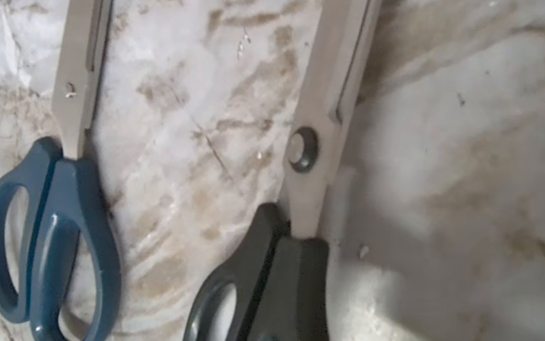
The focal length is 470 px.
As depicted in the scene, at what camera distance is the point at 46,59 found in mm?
175

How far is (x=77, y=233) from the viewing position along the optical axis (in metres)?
0.17

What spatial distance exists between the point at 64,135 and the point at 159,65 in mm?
44

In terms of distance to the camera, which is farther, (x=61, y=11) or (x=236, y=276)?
(x=61, y=11)

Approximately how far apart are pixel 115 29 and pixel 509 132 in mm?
120

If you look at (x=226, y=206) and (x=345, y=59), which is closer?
(x=345, y=59)

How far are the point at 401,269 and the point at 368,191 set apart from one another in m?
0.02

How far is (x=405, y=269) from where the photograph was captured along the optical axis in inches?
4.30

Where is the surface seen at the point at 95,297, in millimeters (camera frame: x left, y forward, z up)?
(62, 179, -42)

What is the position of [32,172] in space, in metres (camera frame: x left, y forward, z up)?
(0.081, 0.172, 0.000)

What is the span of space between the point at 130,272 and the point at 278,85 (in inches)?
3.32

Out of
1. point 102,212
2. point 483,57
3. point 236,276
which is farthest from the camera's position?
point 102,212

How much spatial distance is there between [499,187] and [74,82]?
0.13m

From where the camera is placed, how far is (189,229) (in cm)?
14.8

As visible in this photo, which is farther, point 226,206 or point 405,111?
point 226,206

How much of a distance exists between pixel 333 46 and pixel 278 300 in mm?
54

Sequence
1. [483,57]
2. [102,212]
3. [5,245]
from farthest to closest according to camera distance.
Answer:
[5,245], [102,212], [483,57]

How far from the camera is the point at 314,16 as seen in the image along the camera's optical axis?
112 millimetres

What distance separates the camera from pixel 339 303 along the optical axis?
0.12 meters

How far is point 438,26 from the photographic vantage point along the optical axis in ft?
0.31

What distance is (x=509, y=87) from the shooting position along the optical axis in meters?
0.09

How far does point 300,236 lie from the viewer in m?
0.11

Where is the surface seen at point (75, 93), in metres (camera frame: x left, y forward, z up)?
(0.063, 0.159, 0.024)
